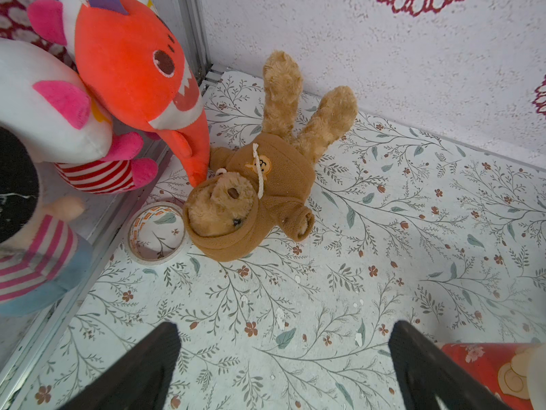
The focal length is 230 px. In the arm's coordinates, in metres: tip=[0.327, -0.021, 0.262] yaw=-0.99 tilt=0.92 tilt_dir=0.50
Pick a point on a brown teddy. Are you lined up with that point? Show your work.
Brown teddy: pixel (255, 192)
Where the gripper would land if lowered straight down: (272, 325)
Error right in the image ≈ -0.029 m
Error up in the image ≈ 0.146 m
Image right, in the arm's axes = (cos(yaw), sin(yaw)) = (cos(-0.99), sin(-0.99)) = (0.549, -0.836)
Image up, in the arm's axes = (-sin(yaw), cos(yaw)) = (0.836, 0.549)
Move = error right · image right + error up · image up = -0.029 · (0.549, -0.836) + 0.146 · (0.836, 0.549) = (0.106, 0.104) m
New position = tip + move = (0.327, -0.021) + (0.106, 0.104) = (0.433, 0.083) m
Length of the move = √(0.106² + 0.104²) = 0.148 m
Lined up (within 0.02 m)? 0.148 ≥ 0.02, so no
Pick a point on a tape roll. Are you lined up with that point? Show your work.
Tape roll: pixel (156, 232)
Where the gripper would land if lowered straight down: (272, 325)
Error right in the image ≈ -0.183 m
Error up in the image ≈ 0.124 m
Image right, in the arm's axes = (cos(yaw), sin(yaw)) = (cos(-0.99), sin(-0.99)) = (0.549, -0.836)
Image up, in the arm's axes = (-sin(yaw), cos(yaw)) = (0.836, 0.549)
Move = error right · image right + error up · image up = -0.183 · (0.549, -0.836) + 0.124 · (0.836, 0.549) = (0.003, 0.221) m
New position = tip + move = (0.327, -0.021) + (0.003, 0.221) = (0.330, 0.200) m
Length of the move = √(0.003² + 0.221²) = 0.221 m
Lined up (within 0.02 m)? 0.221 ≥ 0.02, so no
